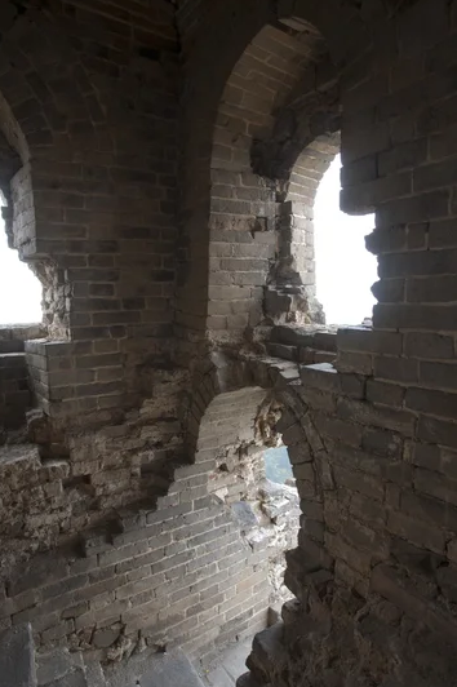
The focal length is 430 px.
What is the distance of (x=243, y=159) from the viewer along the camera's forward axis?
3.81 metres

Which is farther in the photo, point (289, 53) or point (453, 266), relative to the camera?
point (289, 53)

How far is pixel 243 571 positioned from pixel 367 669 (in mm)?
2679

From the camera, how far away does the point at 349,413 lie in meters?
2.56

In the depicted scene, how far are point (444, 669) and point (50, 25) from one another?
16.5ft

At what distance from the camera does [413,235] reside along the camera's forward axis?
7.07ft

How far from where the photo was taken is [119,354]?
4158 millimetres

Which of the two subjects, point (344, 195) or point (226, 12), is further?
point (226, 12)

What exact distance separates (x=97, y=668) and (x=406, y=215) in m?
4.49

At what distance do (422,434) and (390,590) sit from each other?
92 centimetres

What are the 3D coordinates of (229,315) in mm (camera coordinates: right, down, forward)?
(3, -252, 3862)

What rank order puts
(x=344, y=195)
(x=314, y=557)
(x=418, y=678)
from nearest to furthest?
(x=418, y=678) < (x=344, y=195) < (x=314, y=557)

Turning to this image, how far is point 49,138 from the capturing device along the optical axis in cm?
360

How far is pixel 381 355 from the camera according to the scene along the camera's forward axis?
7.72 feet

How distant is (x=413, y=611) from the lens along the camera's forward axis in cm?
225

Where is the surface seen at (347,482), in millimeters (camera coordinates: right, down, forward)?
(726, 845, 2628)

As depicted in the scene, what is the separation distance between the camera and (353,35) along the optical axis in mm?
2373

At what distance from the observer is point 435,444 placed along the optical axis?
7.03ft

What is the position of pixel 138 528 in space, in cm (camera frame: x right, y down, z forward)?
(-88, 181, 418)

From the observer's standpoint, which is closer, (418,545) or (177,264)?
(418,545)

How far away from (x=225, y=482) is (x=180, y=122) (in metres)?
3.82

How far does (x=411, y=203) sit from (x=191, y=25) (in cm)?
302

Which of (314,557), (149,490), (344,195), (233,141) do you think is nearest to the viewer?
(344,195)
